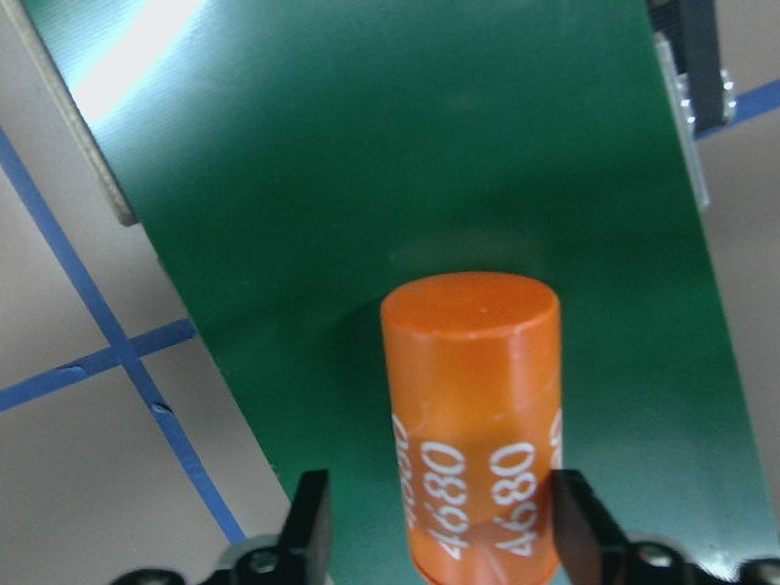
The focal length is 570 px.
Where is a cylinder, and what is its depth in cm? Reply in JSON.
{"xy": [475, 402], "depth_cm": 13.2}
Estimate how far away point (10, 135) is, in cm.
24.1
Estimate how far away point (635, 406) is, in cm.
17.4
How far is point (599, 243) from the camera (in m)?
0.159
